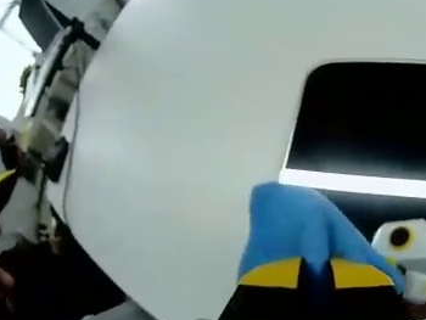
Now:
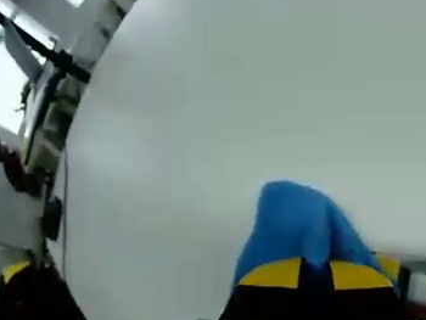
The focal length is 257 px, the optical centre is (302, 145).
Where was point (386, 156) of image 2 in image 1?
[388, 15]
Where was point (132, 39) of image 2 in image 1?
out of view
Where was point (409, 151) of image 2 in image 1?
[404, 12]
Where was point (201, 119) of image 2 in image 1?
[237, 20]
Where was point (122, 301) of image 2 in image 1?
[132, 195]
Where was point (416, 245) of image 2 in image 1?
[420, 60]
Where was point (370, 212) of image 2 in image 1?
[381, 44]
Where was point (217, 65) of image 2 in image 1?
out of view
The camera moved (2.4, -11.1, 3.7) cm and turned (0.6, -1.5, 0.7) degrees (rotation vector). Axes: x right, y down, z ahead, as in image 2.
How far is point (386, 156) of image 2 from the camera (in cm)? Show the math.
Match in image 1: (388, 15)
Lens distortion: too large to triangulate
Estimated depth ~ 14.4 cm
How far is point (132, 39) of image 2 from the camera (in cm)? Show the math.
Match in image 1: out of view, so can't triangulate
Estimated depth ~ 41.5 cm
